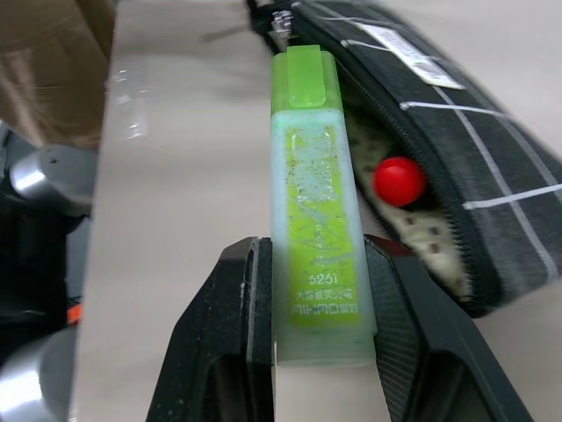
I need to know which is nearer the camera, the point at (349, 37) or the point at (163, 121).
point at (349, 37)
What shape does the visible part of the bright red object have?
It looks round, like a small ball.
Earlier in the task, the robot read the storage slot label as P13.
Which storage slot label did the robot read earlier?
The robot read the storage slot label P13.
Which sits closer to the camera, the spot @ (399, 182) or the point at (36, 315), in this frame?
spot @ (399, 182)
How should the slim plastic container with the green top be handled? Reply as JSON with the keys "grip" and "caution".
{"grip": "hold it by its sides with light, even pressure", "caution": "avoid squeezing hard enough to crack the plastic"}
Pick the farther one: the point at (521, 205) or the point at (22, 114).
point at (22, 114)
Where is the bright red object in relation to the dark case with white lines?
Inside the case's opening
